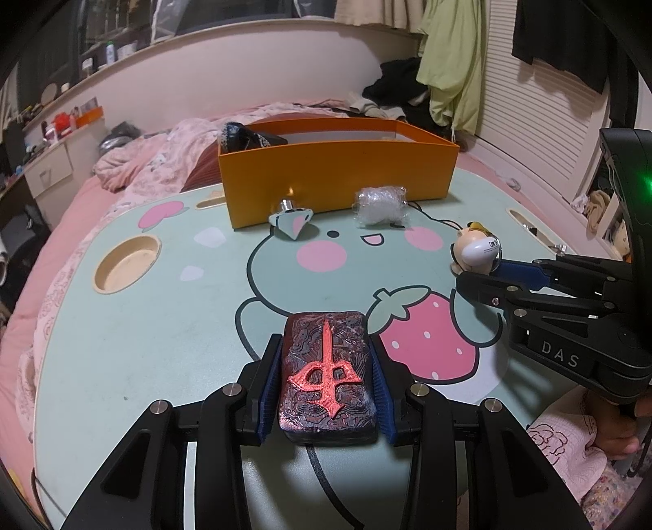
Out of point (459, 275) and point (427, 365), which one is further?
point (459, 275)

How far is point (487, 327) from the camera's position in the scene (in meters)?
0.138

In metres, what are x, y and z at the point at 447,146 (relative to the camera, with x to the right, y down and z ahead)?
(0.121, -0.130, 0.204)

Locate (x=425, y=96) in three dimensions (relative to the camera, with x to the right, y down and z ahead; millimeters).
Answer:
(484, -877, 917)

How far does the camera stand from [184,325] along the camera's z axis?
0.441ft

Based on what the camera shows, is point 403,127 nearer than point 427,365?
No

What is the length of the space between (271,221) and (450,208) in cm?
19.1

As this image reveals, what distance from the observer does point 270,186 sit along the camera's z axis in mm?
185

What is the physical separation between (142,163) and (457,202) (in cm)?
90.6

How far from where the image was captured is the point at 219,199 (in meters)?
0.244

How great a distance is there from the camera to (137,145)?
726mm

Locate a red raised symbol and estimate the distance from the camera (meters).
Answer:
[326,371], 0.092 meters

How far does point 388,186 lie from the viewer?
0.723ft

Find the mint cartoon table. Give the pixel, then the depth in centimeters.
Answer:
(163,326), 13.2 centimeters

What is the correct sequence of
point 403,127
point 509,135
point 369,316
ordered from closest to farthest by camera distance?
point 369,316, point 403,127, point 509,135

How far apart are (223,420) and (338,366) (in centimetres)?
4.9

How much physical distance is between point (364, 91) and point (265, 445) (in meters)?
1.514

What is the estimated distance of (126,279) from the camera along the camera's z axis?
0.164m

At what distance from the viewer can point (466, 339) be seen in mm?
132
